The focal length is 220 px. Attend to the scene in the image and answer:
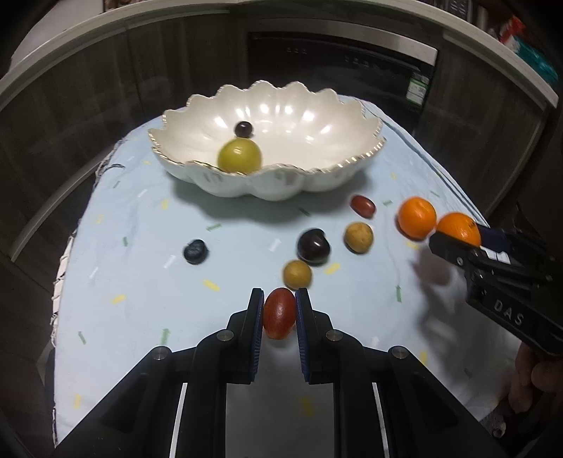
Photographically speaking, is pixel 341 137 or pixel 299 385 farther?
pixel 341 137

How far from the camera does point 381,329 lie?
14.4 centimetres

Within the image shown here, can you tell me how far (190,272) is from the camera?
173 millimetres

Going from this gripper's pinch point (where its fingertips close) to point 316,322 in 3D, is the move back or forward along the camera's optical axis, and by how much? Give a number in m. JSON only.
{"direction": "back", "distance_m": 0.045}

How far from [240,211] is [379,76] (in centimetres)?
51.8

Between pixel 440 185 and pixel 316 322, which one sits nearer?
pixel 316 322

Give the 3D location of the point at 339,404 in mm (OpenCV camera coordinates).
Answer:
(17, 45, 45)

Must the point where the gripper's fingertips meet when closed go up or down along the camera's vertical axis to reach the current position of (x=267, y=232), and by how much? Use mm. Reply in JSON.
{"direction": "up", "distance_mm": 42}

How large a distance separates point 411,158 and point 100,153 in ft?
2.330

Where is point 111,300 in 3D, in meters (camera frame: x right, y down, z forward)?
(-0.152, 0.055, 0.150)

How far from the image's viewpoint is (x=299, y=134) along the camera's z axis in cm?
30.1

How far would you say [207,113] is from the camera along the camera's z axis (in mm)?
283

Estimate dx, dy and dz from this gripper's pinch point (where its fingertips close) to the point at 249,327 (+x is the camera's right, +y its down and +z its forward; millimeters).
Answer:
(-11, 0, -49)

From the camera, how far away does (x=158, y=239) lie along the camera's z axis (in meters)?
0.192

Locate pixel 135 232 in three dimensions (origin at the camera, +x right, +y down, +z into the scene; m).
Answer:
(-0.151, -0.009, 0.195)

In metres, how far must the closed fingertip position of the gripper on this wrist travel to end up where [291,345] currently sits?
0.041

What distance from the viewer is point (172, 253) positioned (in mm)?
183

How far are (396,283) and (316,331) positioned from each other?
124 mm

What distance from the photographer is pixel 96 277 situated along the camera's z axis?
160 mm

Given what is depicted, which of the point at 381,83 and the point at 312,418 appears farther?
the point at 381,83

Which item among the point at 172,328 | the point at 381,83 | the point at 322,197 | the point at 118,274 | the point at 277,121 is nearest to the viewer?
the point at 172,328

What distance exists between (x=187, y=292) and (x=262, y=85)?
13.59 inches

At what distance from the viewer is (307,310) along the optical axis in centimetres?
9.3

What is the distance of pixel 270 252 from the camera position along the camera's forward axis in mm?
187

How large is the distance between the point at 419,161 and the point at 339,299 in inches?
10.98

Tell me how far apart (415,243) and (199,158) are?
0.902 feet

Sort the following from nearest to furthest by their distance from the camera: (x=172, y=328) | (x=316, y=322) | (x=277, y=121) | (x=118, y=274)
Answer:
(x=316, y=322), (x=172, y=328), (x=118, y=274), (x=277, y=121)
